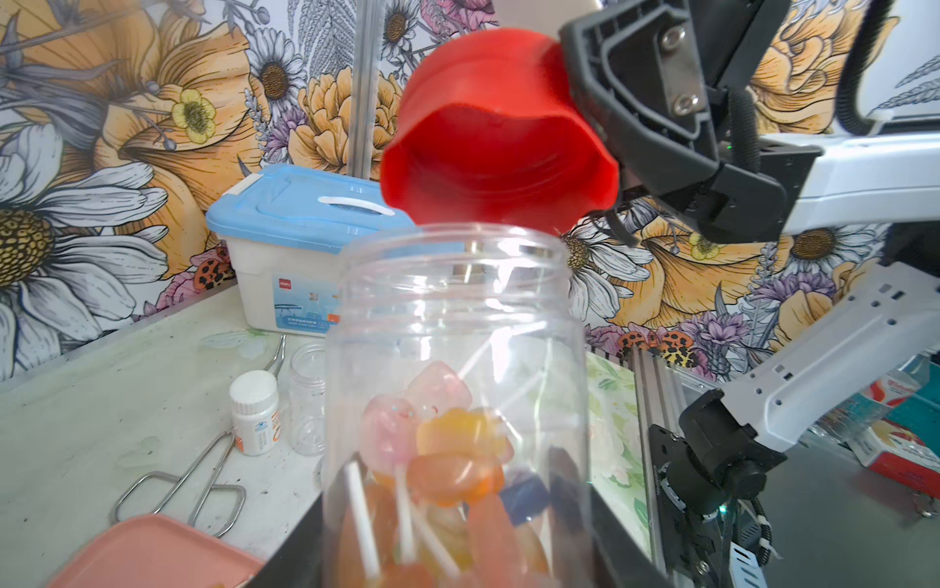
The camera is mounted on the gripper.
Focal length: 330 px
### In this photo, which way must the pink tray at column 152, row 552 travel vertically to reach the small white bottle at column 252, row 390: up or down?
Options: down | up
up

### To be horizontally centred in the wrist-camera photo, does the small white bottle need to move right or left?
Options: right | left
right

